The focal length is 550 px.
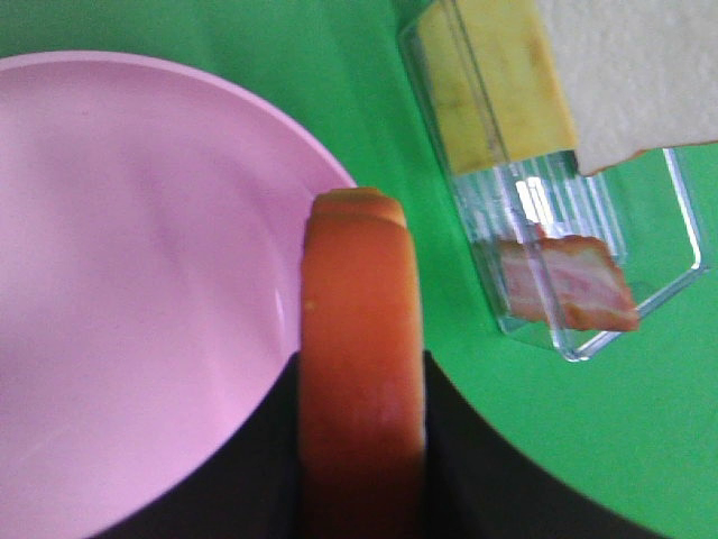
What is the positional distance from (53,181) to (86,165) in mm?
13

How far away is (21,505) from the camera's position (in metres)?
0.190

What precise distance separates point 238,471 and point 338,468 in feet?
0.045

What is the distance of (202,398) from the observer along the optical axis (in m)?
0.223

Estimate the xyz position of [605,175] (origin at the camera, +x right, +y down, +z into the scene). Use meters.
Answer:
(0.161, -0.045, 0.361)

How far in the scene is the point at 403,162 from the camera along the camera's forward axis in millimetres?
283

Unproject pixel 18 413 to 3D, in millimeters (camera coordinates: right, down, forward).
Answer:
(-117, 58, 193)

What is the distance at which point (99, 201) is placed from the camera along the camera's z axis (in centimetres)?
20.8

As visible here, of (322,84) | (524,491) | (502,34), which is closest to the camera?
(524,491)

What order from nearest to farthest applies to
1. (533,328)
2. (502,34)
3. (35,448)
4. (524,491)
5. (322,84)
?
(524,491) < (35,448) < (502,34) < (322,84) < (533,328)

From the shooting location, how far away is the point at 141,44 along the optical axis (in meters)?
0.223

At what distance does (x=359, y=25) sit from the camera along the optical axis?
275 millimetres

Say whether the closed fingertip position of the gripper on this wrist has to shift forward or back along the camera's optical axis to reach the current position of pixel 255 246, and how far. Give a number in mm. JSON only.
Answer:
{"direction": "forward", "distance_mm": 116}

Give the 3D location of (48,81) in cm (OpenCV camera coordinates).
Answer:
(-10.3, -5.5, 18.7)

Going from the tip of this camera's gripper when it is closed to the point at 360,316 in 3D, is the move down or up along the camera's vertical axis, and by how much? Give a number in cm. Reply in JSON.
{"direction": "up", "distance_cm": 2.1}

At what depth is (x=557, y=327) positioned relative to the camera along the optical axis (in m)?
0.262

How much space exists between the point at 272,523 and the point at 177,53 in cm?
21.1

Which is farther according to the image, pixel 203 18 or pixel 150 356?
pixel 203 18

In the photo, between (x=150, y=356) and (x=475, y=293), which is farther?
(x=475, y=293)

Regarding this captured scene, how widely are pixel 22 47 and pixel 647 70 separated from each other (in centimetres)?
29.2

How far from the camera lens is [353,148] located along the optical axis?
0.881 feet

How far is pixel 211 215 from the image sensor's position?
0.229 meters

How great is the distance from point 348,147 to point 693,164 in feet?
0.949

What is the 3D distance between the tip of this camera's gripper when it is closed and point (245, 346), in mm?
122

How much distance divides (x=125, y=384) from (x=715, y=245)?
0.414m

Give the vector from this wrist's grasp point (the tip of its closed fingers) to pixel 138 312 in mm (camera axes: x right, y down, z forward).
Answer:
(-84, -6, 93)
